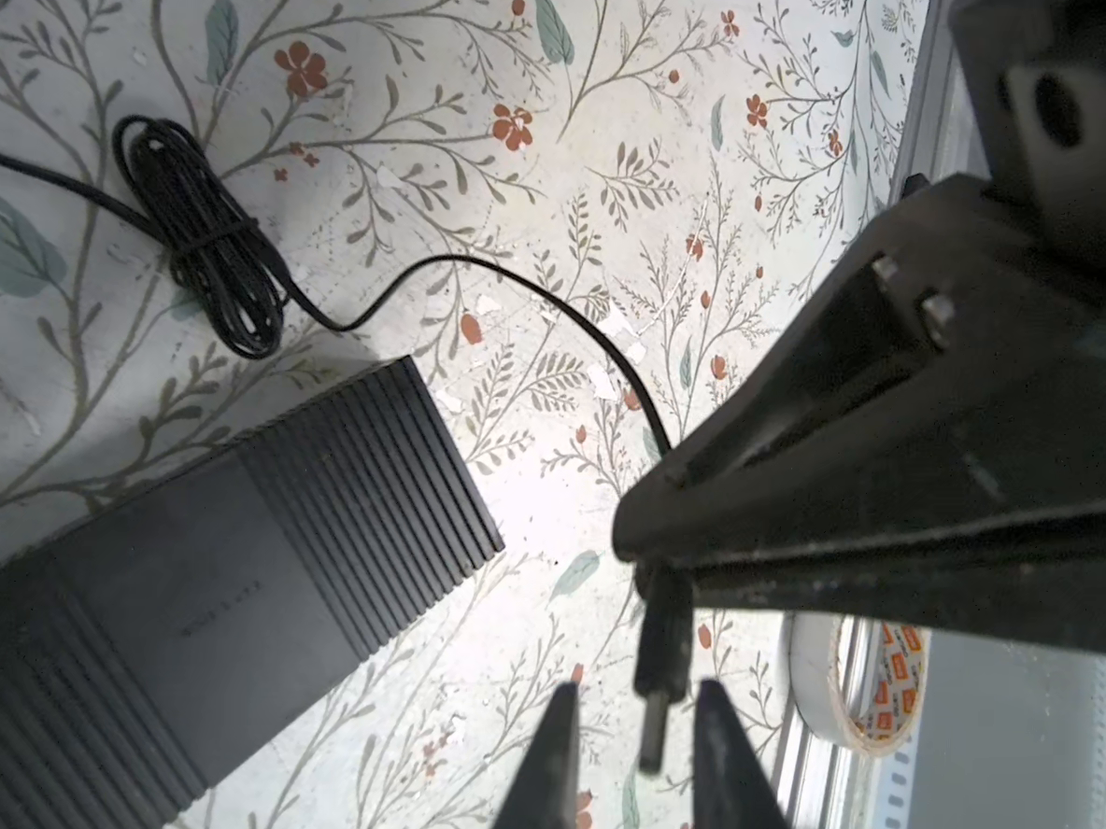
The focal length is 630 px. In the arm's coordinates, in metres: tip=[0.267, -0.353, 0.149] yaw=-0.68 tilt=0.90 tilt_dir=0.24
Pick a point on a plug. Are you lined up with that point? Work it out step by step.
Plug: pixel (659, 652)
Where the gripper would land, going straight down: (397, 619)
Gap right in the picture ≈ 0.000 m
Gap up in the picture ≈ 0.010 m, ignoring height (the point only appears below the landing spot because of the viewpoint)
Picture right, in the arm's axes = (cos(yaw), sin(yaw)) = (cos(-0.68), sin(-0.68)) = (0.778, -0.629)
Picture up, in the arm's axes = (-sin(yaw), cos(yaw)) = (0.629, 0.778)
Move = gap right × picture right + gap up × picture up = 0.000 × (0.778, -0.629) + 0.010 × (0.629, 0.778) = (0.006, 0.008) m
Goal = tip + move = (0.267, -0.353) + (0.006, 0.008) = (0.273, -0.345) m
Distance to move = √(0.006² + 0.008²) = 0.010 m
Lined up (within 0.02 m)? 0.010 < 0.02, so yes
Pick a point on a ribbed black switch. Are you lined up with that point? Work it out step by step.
Ribbed black switch: pixel (127, 605)
Where the gripper would land, going straight down: (397, 619)
Gap right in the picture ≈ -0.062 m
Gap up in the picture ≈ 0.010 m
Picture right, in the arm's axes = (cos(yaw), sin(yaw)) = (cos(-0.68), sin(-0.68)) = (0.778, -0.629)
Picture up, in the arm's axes = (-sin(yaw), cos(yaw)) = (0.629, 0.778)
Move = gap right × picture right + gap up × picture up = -0.062 × (0.778, -0.629) + 0.010 × (0.629, 0.778) = (-0.042, 0.047) m
Goal = tip + move = (0.267, -0.353) + (-0.042, 0.047) = (0.225, -0.306) m
Distance to move = √((-0.042)² + 0.047²) = 0.063 m
Lined up (within 0.02 m)? 0.063 ≥ 0.02, so no
